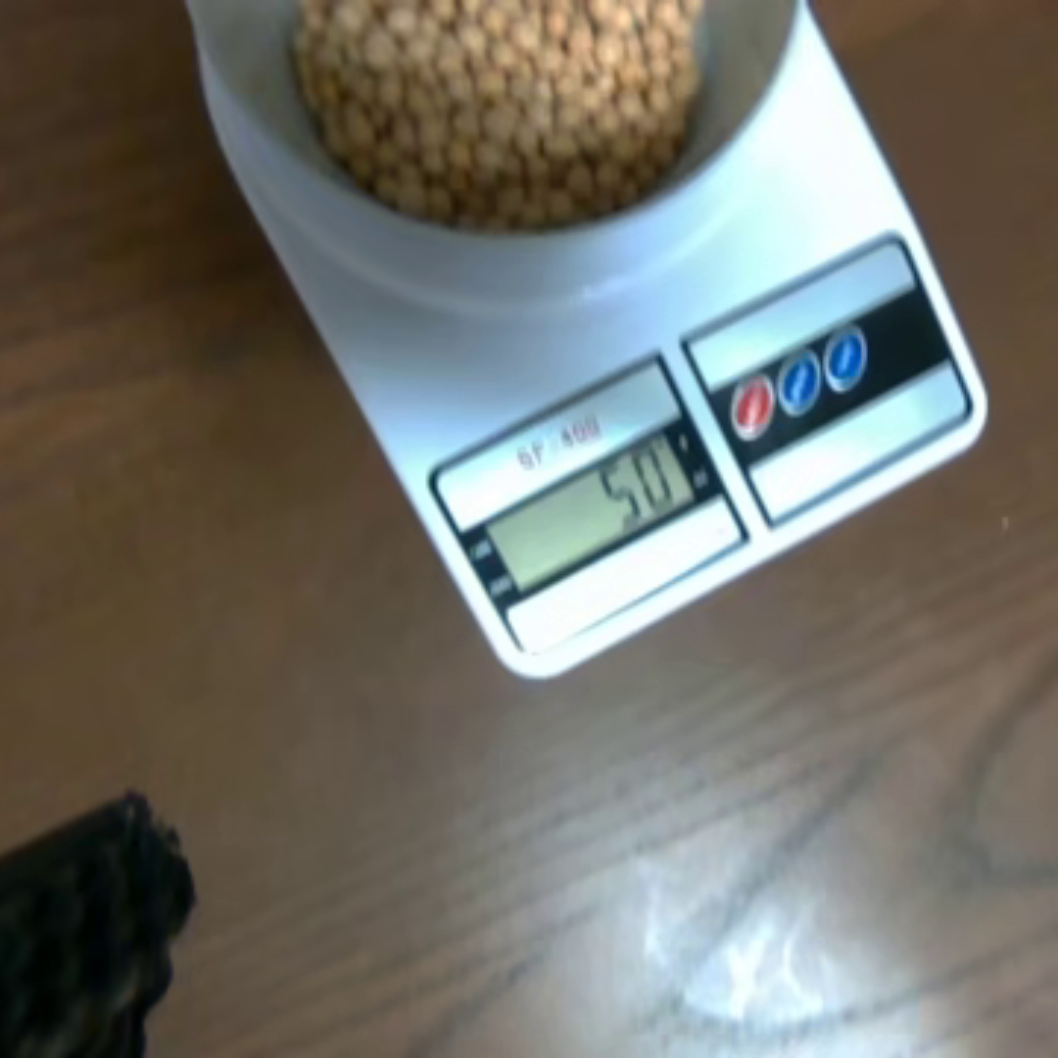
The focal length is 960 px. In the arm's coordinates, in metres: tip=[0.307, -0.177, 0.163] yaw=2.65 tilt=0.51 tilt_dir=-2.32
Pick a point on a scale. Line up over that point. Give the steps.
Scale: pixel (659, 380)
Going straight down, the gripper lands at: (551, 676)
Gap right in the picture ≈ 0.026 m
Gap up in the picture ≈ 0.079 m
Picture right, in the arm's axes = (cos(yaw), sin(yaw)) = (cos(2.65), sin(2.65)) = (-0.882, 0.472)
Picture up, in the arm's axes = (-sin(yaw), cos(yaw)) = (-0.472, -0.882)
Move = gap right × picture right + gap up × picture up = 0.026 × (-0.882, 0.472) + 0.079 × (-0.472, -0.882) = (-0.060, -0.057) m
Goal = tip + move = (0.307, -0.177) + (-0.060, -0.057) = (0.247, -0.234) m
Distance to move = √((-0.060)² + (-0.057)²) = 0.083 m
Already lined up (within 0.02 m)? 0.083 ≥ 0.02, so no
